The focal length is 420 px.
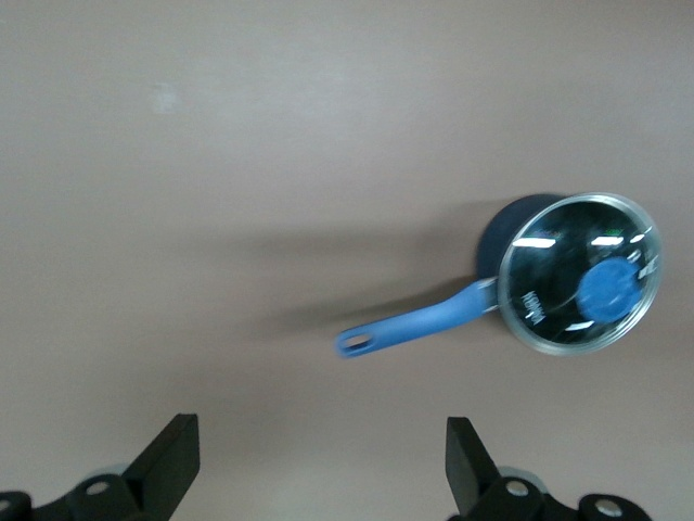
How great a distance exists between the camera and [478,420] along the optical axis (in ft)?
1.838

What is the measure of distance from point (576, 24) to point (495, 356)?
391 millimetres

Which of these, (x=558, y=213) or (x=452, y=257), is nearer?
(x=558, y=213)

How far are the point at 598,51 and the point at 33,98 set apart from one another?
23.61 inches

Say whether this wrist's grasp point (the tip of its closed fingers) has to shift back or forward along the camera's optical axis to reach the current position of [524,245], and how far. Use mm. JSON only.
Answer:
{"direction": "forward", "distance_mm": 251}

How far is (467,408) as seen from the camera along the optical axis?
21.85 inches

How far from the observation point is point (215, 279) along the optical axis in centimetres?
48.8

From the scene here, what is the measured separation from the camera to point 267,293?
1.630 feet

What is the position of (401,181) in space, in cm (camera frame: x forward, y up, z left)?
(47.6, 9.4, -5.8)

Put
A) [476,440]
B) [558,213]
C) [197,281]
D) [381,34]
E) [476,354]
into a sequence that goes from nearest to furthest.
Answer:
1. [476,440]
2. [558,213]
3. [381,34]
4. [197,281]
5. [476,354]

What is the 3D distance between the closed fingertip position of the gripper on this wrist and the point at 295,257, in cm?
33.6

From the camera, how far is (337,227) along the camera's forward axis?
0.484 metres

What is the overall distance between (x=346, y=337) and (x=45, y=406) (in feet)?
1.307

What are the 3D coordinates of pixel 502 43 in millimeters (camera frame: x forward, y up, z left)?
(447, 237, -163)

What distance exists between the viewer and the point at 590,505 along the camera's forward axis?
9.7cm

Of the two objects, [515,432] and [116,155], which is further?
[515,432]

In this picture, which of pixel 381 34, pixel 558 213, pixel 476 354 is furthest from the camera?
pixel 476 354

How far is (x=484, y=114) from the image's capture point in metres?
0.464

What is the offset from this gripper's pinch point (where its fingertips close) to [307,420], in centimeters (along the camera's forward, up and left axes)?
(37.8, -13.9, 4.5)

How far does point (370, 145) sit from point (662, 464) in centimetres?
61.3

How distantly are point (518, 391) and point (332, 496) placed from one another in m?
0.291

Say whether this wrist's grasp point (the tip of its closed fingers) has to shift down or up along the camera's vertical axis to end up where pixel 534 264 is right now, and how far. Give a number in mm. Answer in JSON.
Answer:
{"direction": "up", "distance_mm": 63}

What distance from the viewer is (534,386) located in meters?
0.555

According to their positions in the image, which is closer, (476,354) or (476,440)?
(476,440)

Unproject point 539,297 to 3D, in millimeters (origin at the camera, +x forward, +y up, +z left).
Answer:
(429, -33, -193)

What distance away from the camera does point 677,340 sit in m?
0.553

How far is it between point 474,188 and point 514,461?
1.262 ft
